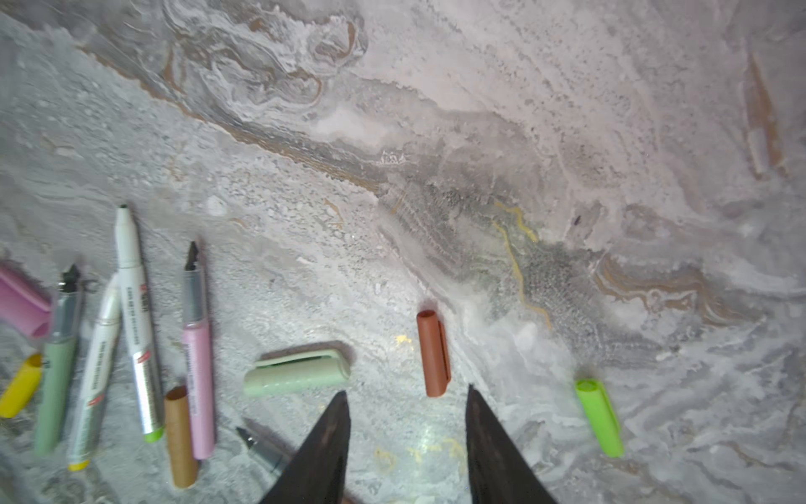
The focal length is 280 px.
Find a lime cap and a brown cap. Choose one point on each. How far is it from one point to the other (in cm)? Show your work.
Lime cap: at (599, 416), depth: about 14.7 cm
Brown cap: at (432, 353), depth: about 14.6 cm
Difference across the image: about 9.3 cm
Depth difference = 14.7 - 14.6 = 0.1 cm
Straight-line distance = sqrt(difference across the image^2 + depth difference^2) = sqrt(9.3^2 + 0.1^2) = 9.3 cm
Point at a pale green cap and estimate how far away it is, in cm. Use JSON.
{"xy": [296, 373], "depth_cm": 15.3}
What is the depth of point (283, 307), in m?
0.157
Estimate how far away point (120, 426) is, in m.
0.178
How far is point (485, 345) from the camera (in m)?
0.154
